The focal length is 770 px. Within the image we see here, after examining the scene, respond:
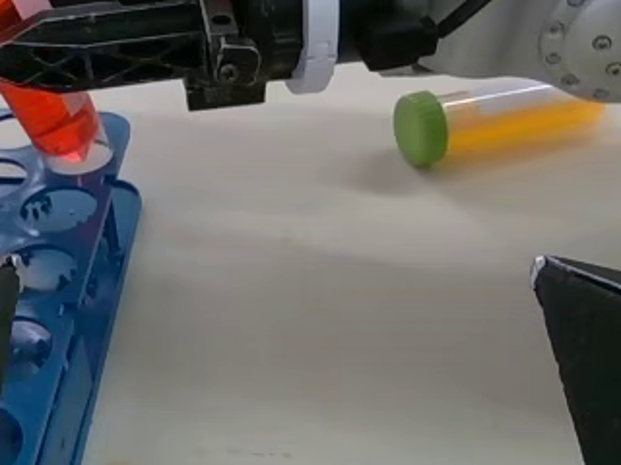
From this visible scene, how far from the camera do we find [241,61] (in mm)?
239

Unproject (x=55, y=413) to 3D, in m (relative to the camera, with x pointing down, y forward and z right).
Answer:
(0.054, 0.220, -0.076)

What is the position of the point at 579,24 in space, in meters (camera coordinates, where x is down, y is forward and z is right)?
(-0.068, 0.261, 0.087)

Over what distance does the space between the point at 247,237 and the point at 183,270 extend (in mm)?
34

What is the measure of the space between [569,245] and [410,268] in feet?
0.23

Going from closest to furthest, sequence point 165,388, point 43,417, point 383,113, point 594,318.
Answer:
1. point 594,318
2. point 43,417
3. point 165,388
4. point 383,113

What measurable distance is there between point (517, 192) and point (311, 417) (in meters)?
0.16

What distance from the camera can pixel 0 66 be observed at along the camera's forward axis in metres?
0.24

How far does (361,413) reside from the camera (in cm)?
27.0

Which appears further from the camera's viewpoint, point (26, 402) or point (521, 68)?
point (521, 68)

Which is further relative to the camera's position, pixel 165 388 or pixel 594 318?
pixel 165 388

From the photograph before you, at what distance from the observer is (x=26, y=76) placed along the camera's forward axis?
0.25 m

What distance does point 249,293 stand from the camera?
0.32m

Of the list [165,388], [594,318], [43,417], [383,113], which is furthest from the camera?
[383,113]

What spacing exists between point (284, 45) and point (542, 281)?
0.559 feet

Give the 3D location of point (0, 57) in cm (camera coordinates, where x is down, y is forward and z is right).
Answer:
(-5.8, 24.1, -10.1)

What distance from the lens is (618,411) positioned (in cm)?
8.7

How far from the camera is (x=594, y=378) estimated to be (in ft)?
0.30

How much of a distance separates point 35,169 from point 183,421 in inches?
4.61

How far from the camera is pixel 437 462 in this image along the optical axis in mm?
255

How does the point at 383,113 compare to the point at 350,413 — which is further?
the point at 383,113

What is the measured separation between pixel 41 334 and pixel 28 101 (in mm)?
92

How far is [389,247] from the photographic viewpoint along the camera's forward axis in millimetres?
338
